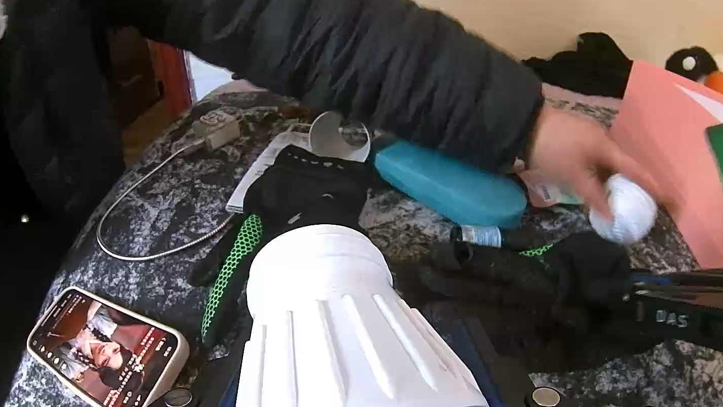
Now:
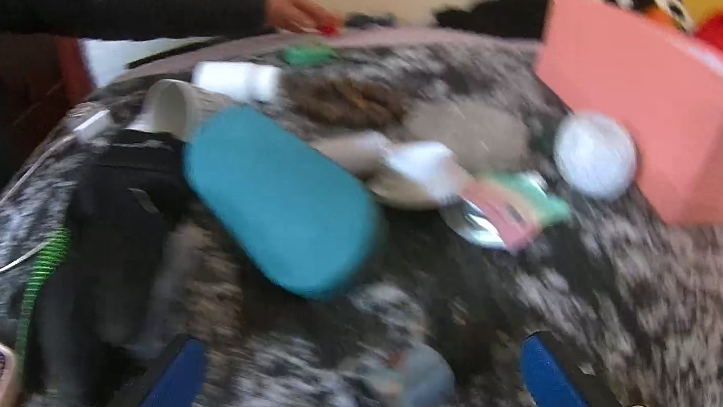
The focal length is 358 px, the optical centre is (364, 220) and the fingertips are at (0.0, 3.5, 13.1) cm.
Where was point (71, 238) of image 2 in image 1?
[262, 225]
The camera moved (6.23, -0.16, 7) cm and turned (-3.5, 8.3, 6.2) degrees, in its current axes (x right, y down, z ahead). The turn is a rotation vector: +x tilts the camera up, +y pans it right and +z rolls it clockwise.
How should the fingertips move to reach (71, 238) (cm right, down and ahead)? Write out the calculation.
Same point in image 1: (262, 225)
Lens distortion: too large to triangulate
Depth by eye ≈ 15.8 cm
Right of the camera ≈ -17.2 cm
Down from the camera ≈ 1.0 cm
Offset = (right, down, depth) − fingertips = (-17.2, 1.0, 15.8) − (0.0, 3.5, 13.1) = (-17.2, -2.5, 2.7) cm
Between the fingers? no
